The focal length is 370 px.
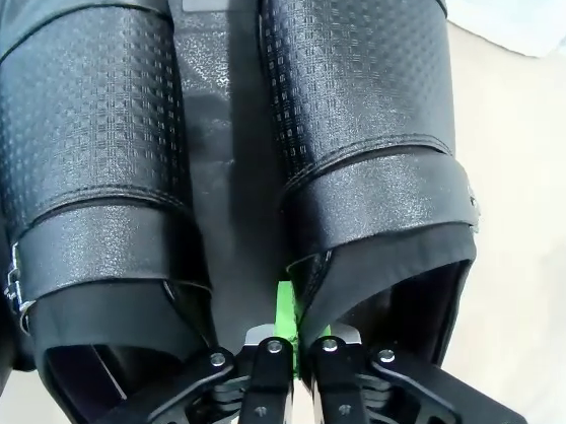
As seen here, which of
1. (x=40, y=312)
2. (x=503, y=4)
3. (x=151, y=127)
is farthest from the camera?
(x=503, y=4)

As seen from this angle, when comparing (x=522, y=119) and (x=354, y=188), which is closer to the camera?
(x=354, y=188)

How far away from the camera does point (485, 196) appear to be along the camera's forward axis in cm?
33.1

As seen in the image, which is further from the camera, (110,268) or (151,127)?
(151,127)

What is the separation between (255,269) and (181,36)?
0.129 meters

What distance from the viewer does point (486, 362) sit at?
1.154 ft

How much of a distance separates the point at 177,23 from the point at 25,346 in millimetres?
210

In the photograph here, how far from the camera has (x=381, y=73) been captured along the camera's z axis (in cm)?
11.6

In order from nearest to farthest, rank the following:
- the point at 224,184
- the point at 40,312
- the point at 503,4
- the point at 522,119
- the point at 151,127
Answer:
the point at 40,312 < the point at 151,127 < the point at 224,184 < the point at 503,4 < the point at 522,119

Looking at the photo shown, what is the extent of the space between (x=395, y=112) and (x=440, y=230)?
1.63 inches

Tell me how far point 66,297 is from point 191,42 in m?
0.127

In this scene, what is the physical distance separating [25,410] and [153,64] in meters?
0.327

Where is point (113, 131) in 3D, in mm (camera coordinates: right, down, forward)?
(-54, -26, 107)

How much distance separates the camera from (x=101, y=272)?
0.300ft

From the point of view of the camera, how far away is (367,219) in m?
0.107

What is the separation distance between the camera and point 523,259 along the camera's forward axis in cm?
35.4

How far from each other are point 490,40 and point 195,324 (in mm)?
396

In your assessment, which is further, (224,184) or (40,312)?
(224,184)

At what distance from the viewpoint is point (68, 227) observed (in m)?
0.094

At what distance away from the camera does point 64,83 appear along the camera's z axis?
0.349 feet

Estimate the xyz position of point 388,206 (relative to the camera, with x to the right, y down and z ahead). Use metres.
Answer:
(0.032, -0.002, 0.107)

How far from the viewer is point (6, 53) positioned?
11.0 centimetres

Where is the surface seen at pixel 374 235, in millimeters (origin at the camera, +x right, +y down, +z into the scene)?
(27, 7, 106)
